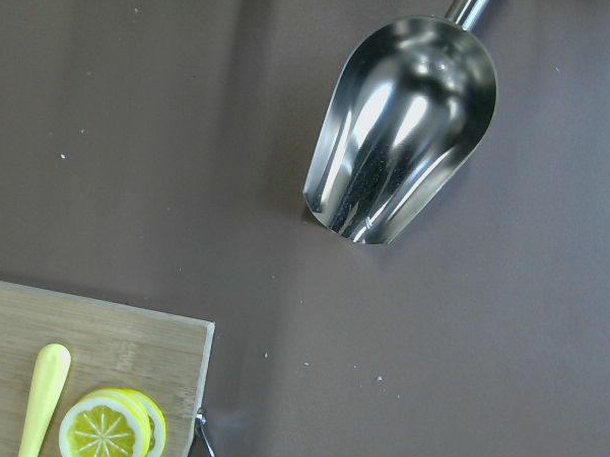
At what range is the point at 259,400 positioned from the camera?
330 mm

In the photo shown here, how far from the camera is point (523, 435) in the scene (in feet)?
1.045

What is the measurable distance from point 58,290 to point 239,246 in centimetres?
13.6

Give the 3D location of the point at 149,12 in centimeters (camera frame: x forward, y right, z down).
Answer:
(34.0, -11.2, -15.6)

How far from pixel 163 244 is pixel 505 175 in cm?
24.4

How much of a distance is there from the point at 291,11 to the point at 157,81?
0.108 m

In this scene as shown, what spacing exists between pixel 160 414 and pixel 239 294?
95 mm

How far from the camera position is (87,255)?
0.339 metres

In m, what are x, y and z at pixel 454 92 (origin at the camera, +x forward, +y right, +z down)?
(0.297, 0.094, -0.086)

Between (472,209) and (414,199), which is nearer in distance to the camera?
(414,199)

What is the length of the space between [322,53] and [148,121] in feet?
0.437

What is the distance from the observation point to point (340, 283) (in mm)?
328

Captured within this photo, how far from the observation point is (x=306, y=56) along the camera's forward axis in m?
0.333

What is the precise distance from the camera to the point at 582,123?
1.046 ft

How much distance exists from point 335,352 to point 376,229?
0.091 m

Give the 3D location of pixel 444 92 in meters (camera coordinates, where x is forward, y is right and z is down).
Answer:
(0.300, 0.089, -0.087)

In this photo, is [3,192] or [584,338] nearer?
[584,338]

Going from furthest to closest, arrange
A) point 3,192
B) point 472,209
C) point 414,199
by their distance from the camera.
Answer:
point 3,192
point 472,209
point 414,199

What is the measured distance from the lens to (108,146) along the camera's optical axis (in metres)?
0.340

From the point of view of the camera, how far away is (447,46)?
286 millimetres

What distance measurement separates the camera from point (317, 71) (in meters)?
0.332

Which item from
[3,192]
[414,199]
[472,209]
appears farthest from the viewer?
[3,192]

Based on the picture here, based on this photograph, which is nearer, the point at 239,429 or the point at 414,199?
the point at 414,199
